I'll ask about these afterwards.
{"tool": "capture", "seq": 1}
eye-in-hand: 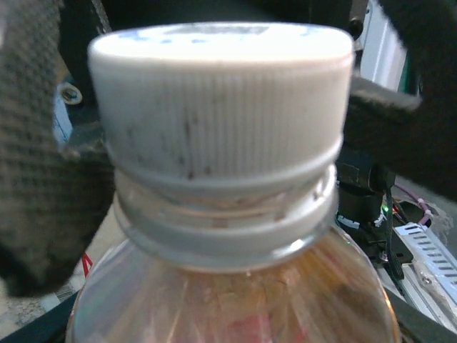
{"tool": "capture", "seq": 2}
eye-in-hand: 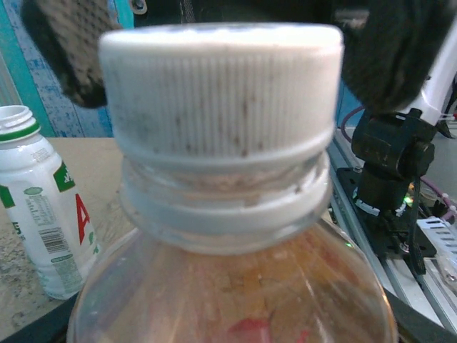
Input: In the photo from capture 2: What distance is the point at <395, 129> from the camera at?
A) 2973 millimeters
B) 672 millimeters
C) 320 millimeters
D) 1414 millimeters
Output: C) 320 millimeters
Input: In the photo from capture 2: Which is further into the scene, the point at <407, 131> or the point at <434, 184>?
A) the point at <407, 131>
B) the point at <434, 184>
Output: B) the point at <434, 184>
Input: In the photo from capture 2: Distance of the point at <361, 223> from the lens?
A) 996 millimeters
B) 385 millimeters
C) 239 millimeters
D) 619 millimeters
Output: B) 385 millimeters
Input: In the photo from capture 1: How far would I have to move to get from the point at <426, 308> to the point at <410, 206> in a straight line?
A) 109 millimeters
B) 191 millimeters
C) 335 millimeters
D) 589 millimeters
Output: B) 191 millimeters
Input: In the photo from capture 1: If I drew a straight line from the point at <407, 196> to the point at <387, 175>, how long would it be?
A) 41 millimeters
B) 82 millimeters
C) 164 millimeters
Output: C) 164 millimeters
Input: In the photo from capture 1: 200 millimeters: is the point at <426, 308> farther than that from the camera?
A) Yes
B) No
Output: A) Yes
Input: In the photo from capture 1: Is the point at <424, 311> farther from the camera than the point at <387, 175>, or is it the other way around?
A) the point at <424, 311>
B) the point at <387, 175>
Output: B) the point at <387, 175>
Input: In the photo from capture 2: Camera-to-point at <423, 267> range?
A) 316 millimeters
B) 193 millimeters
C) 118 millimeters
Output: A) 316 millimeters
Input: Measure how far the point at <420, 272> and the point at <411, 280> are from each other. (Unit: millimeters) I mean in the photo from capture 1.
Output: 17 millimeters
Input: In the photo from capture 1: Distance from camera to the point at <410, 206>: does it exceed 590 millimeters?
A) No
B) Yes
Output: A) No
